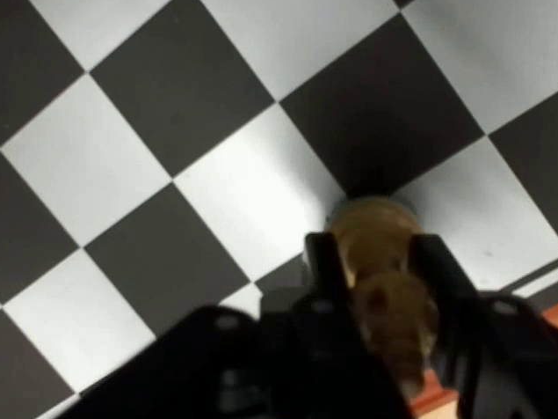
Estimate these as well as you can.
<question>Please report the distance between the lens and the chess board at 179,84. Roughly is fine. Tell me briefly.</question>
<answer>Depth: 185 millimetres.</answer>
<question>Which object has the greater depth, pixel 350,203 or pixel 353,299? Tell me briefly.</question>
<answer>Pixel 350,203, I'd say.</answer>
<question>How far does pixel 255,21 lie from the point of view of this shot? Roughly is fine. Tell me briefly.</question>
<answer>Around 175 millimetres.</answer>
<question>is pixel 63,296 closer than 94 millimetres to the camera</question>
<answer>No.</answer>
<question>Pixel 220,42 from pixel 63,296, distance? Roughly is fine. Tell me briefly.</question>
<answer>Approximately 103 millimetres.</answer>
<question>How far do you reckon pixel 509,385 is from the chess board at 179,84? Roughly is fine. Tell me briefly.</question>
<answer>Somewhere around 123 millimetres.</answer>
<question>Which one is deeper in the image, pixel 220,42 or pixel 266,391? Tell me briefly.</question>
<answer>Probably pixel 220,42.</answer>
